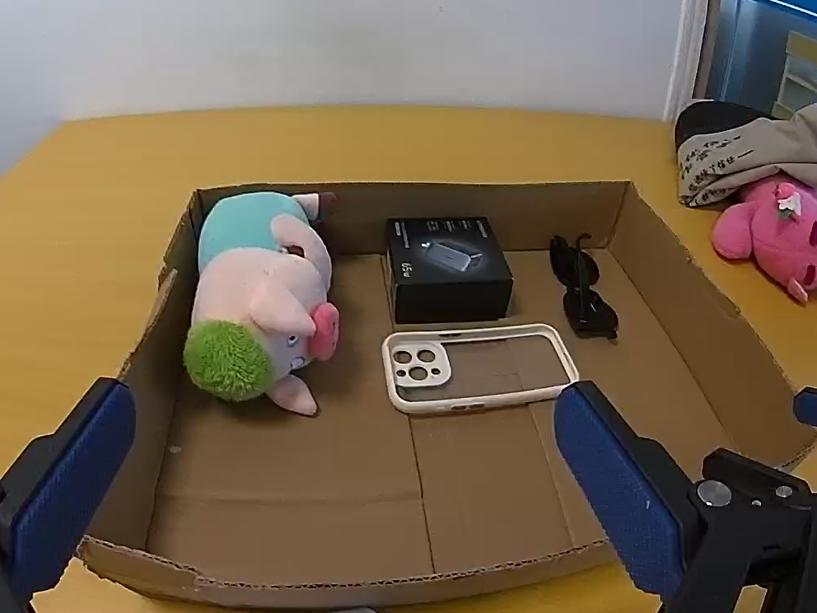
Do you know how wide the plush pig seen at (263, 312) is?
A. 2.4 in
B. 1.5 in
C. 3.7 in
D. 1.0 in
C
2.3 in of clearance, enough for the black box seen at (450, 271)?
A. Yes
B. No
B
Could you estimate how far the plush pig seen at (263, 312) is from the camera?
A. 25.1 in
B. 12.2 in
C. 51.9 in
B
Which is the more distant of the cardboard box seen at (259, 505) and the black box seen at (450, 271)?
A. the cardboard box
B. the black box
B
